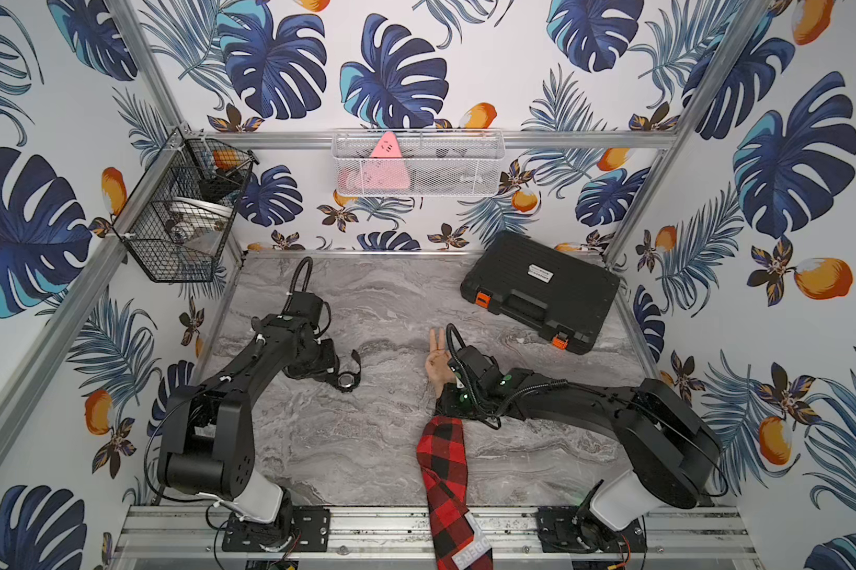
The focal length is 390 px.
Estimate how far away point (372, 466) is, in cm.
84.0
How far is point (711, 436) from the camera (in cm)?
47.7
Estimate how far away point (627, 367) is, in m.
0.995
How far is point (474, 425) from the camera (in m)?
0.899
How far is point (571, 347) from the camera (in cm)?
99.2
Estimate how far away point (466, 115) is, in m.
0.928
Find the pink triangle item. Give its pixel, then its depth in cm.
(386, 163), 93.8 cm
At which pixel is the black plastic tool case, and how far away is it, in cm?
(560, 293), 108.8 cm
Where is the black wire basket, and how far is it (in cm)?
(173, 225), 85.8 cm
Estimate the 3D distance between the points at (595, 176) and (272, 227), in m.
0.952
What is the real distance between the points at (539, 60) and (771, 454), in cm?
88.4
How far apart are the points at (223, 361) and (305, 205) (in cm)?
49.2
